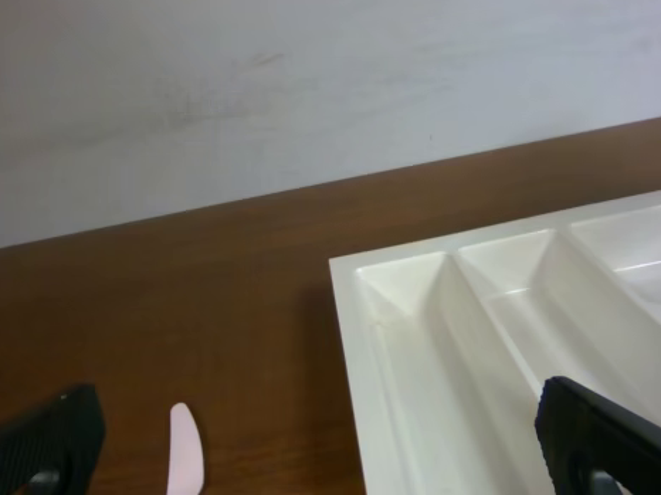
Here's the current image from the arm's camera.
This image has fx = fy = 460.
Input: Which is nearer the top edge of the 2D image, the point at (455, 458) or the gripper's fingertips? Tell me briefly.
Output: The gripper's fingertips are closer to the top edge than the point at (455, 458).
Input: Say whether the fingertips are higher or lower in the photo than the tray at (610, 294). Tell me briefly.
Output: The fingertips are lower in the photo.
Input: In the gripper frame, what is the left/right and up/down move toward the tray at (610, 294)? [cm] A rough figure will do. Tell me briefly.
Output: Shift 18 cm to the right and 8 cm down.
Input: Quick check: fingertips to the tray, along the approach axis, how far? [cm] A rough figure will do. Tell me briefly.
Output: I'd say 17 cm.
